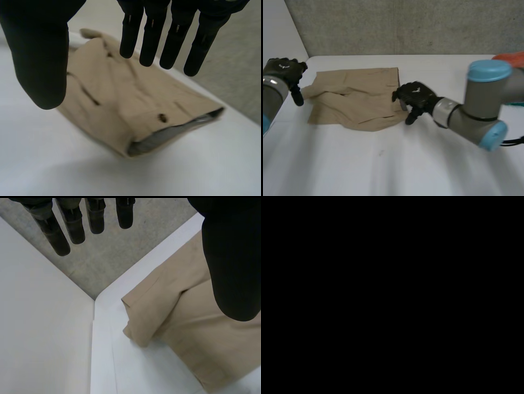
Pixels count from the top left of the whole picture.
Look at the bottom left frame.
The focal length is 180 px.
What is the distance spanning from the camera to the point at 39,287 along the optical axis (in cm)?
47.9

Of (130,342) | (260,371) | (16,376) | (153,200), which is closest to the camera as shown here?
(260,371)

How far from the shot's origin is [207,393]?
22.7 centimetres

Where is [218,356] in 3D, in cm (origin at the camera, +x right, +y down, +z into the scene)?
(12.0, 8.1, 23.8)

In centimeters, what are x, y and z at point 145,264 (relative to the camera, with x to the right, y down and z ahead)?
(5.4, -10.9, 62.5)

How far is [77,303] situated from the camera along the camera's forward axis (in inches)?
23.80

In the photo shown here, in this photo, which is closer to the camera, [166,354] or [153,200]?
[166,354]

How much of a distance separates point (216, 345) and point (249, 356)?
41mm

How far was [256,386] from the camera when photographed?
198 mm

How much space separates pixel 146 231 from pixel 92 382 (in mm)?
529

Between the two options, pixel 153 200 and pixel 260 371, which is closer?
pixel 260 371

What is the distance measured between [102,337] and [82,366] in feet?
0.318

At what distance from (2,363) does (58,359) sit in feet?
0.362

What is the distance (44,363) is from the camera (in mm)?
333

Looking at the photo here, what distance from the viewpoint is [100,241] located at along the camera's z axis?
2.133 ft

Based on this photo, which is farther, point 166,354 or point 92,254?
point 92,254

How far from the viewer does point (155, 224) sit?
0.653 metres

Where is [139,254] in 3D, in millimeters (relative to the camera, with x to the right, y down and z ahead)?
(35, -164, 695)

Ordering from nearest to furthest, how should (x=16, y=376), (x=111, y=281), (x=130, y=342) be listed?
(x=16, y=376)
(x=130, y=342)
(x=111, y=281)

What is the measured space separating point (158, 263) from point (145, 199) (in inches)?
9.33

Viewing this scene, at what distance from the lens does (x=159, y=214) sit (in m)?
0.638

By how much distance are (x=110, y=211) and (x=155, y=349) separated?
1.614ft

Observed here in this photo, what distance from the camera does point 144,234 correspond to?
0.662 metres
